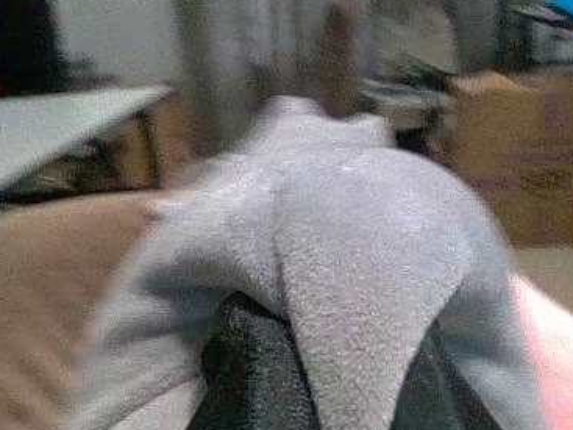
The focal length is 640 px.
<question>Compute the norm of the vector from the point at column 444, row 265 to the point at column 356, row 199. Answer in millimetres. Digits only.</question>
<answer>13</answer>
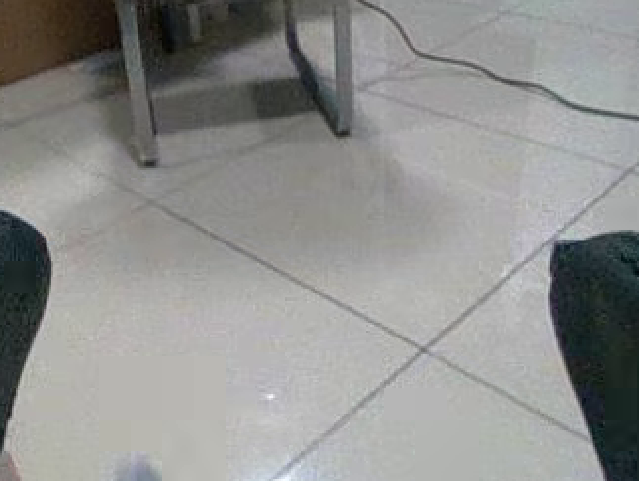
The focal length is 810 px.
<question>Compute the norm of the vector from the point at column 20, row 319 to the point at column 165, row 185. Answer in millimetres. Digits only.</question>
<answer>1266</answer>
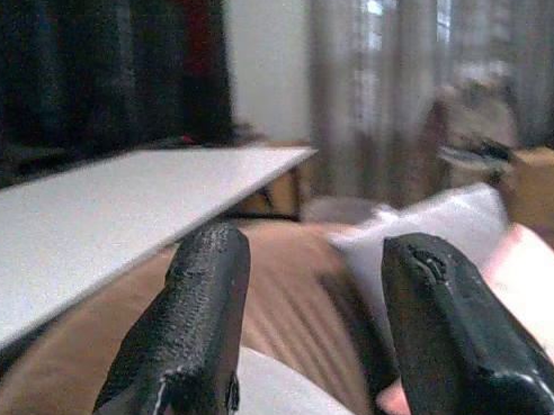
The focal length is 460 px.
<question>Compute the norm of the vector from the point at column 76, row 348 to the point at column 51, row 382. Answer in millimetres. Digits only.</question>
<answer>45</answer>
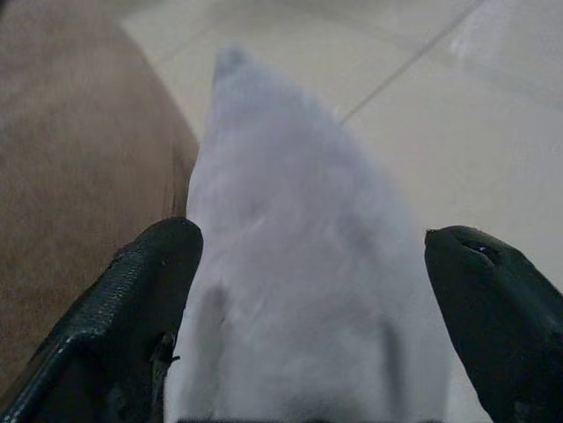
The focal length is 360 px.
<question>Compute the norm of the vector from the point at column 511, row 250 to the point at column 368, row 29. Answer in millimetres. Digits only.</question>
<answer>830</answer>
